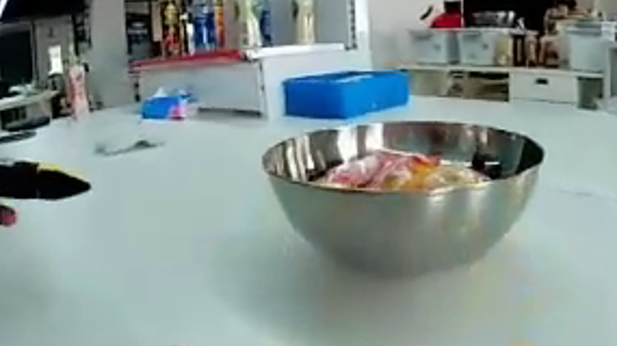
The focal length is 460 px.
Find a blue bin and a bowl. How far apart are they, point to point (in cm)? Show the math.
Blue bin: at (347, 94), depth ≈ 99.4 cm
Bowl: at (386, 234), depth ≈ 25.4 cm
Difference in the image plane ≈ 19.8 cm
Depth difference = 99.4 - 25.4 = 74.0 cm
Total distance = √(difference in the image plane² + depth difference²) = √(19.8² + 74.0²) = 76.6 cm
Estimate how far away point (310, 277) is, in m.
0.334
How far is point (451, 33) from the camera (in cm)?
275.0
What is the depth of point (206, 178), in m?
0.609
